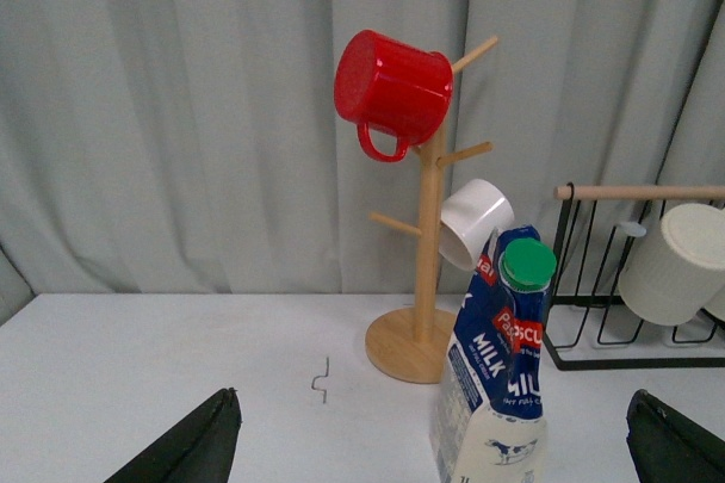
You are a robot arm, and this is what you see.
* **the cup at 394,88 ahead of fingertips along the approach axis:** 11.6 in.
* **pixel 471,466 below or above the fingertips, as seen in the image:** Below.
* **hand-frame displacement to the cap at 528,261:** 3.0 in right, then 2.0 in down, then 6.6 in forward.
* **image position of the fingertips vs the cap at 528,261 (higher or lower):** Lower.
